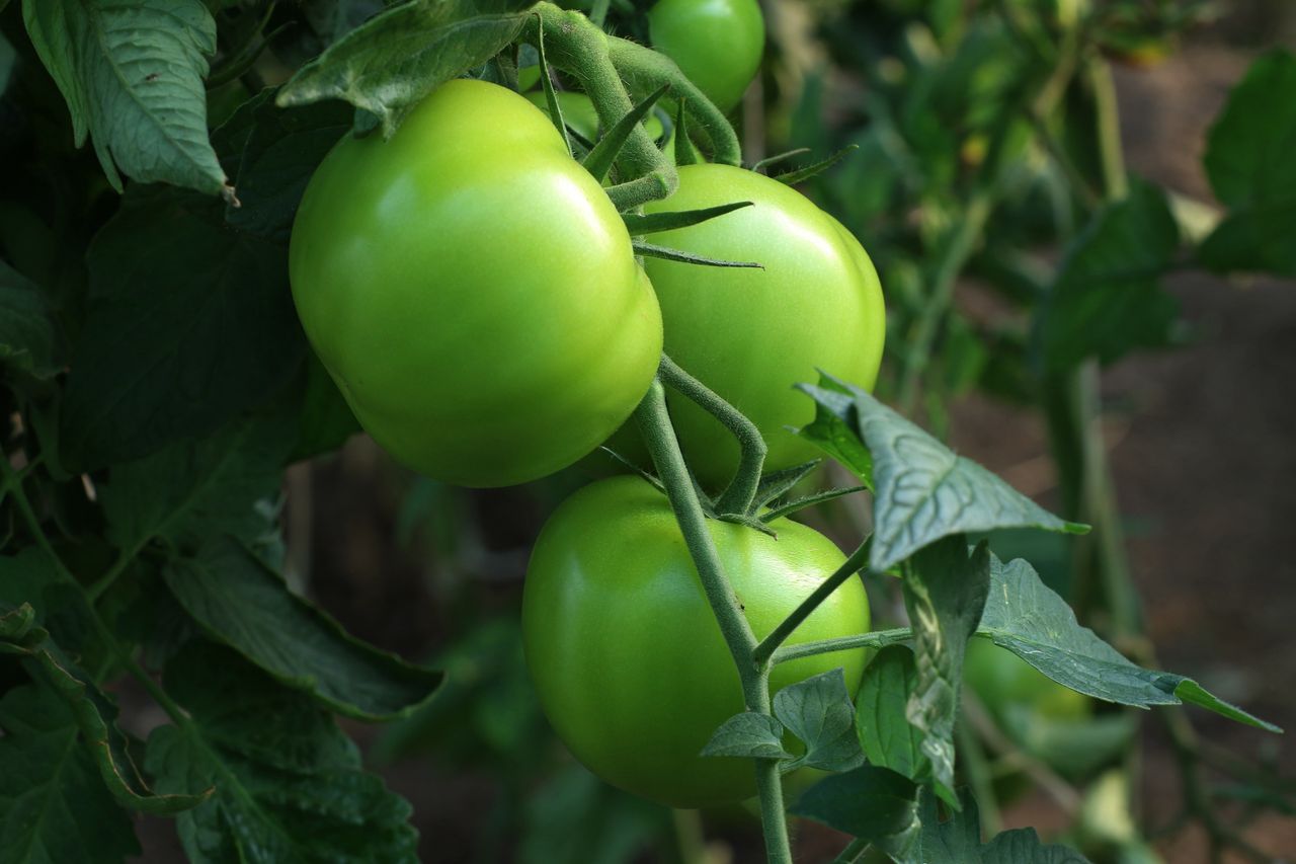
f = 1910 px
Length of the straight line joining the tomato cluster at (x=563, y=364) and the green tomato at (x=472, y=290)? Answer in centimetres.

2.1 centimeters

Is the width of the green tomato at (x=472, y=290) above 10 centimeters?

No

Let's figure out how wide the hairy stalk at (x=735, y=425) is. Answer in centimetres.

Approximately 0.5 centimeters.

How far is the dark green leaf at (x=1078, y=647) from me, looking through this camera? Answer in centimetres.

Close to 39.2 centimeters.

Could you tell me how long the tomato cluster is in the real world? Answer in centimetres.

About 14.5 centimeters, I think.

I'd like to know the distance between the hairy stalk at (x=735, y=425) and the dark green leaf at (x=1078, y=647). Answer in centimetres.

They're about 8.5 centimeters apart.

